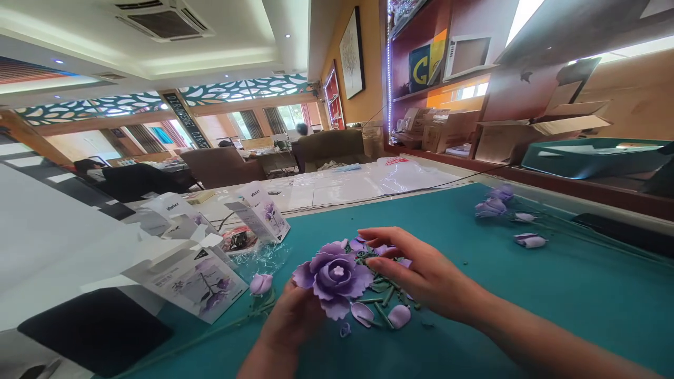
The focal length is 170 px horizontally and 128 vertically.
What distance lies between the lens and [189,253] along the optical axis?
268 millimetres

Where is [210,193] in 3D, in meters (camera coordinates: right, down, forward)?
(-0.878, 0.035, 1.159)

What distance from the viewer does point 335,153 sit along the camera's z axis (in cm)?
187.3

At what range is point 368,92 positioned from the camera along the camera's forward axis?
1.922m

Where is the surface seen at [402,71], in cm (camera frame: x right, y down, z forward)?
(48.5, -114.6, 120.2)

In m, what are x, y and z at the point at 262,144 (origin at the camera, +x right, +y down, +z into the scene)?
(-3.309, -2.755, 7.496)

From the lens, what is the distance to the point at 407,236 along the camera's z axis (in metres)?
0.189

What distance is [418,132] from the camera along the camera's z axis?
1140 mm

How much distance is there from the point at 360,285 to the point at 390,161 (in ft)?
3.486

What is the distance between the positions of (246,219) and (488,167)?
3.098 feet

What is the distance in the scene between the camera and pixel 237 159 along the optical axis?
3.002 meters

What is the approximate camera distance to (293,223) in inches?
23.36

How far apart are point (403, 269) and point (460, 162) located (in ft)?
3.062

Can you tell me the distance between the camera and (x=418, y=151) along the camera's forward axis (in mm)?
1121

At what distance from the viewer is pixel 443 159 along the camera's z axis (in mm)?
950

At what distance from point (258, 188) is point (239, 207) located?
83 millimetres
